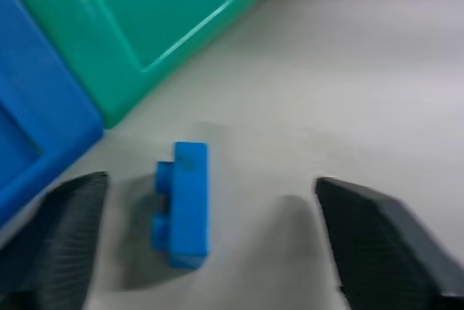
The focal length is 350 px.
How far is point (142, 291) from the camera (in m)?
0.094
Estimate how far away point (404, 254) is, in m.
0.064
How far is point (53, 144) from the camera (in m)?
0.077
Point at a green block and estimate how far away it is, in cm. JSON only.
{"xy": [124, 23], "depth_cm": 8.0}
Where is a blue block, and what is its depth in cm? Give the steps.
Location: (180, 234)
Edges: (180, 142), (180, 266)
Apparent span = 266 - 142 = 124 px
Real span ≈ 3.4 cm
Depth = focal length * real span / apparent span = 350 * 3.4 / 124 = 9.6 cm
